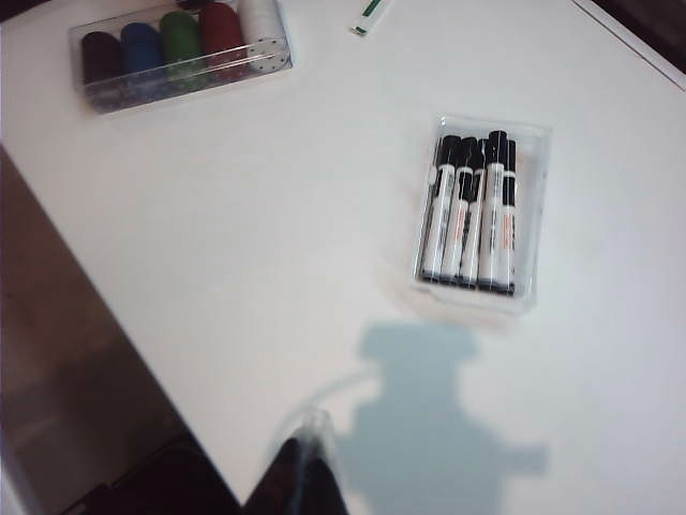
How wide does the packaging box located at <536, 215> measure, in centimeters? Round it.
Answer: 10
